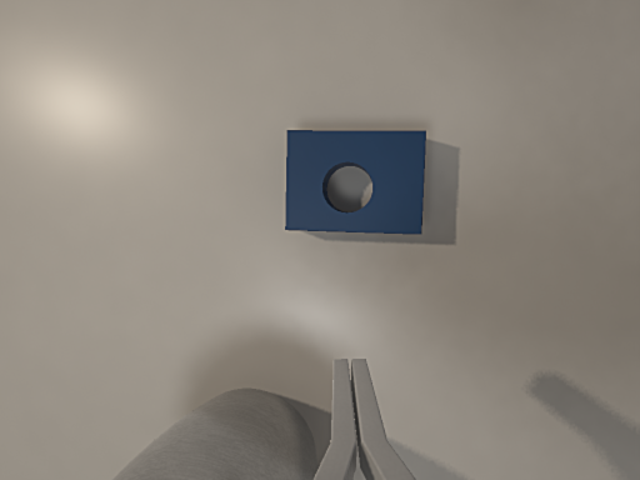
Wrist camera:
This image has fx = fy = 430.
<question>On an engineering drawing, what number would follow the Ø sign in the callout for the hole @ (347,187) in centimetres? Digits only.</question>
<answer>2.3</answer>
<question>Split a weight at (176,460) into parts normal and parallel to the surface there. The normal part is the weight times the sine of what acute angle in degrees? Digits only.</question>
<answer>1</answer>
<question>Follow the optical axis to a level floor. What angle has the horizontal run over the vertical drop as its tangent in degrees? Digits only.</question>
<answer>9</answer>
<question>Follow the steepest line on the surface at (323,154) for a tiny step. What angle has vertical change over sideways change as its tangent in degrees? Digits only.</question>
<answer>0</answer>
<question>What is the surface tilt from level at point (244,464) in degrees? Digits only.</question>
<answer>89</answer>
